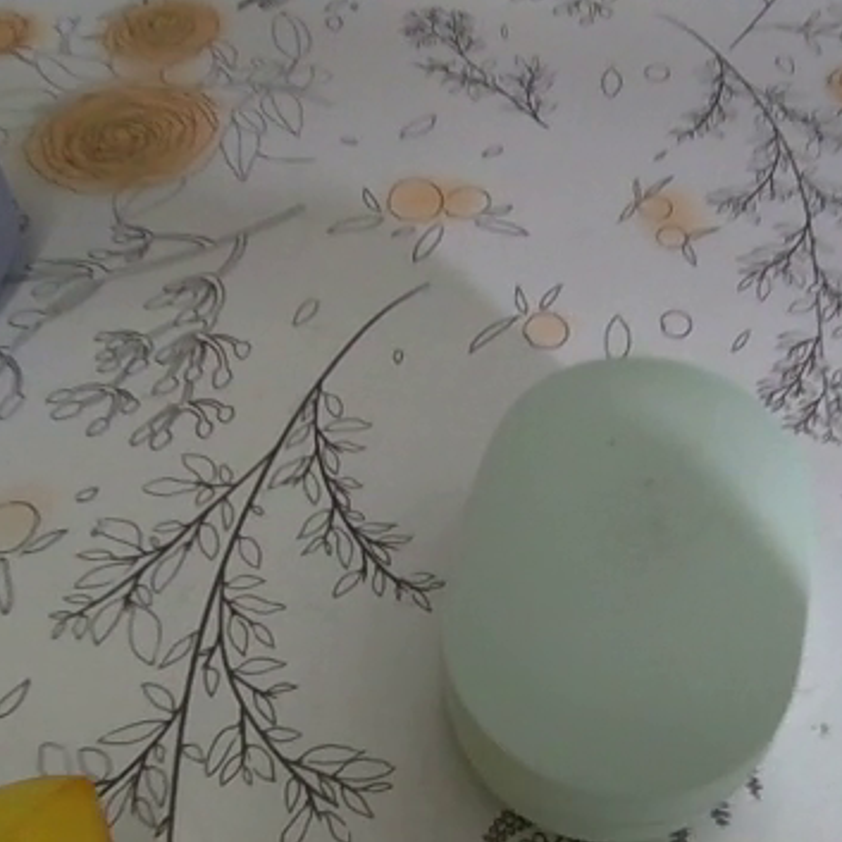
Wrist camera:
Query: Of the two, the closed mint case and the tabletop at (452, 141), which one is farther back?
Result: The tabletop
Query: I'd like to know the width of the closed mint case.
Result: About 1.5 in
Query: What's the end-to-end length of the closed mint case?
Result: About 2.3 in
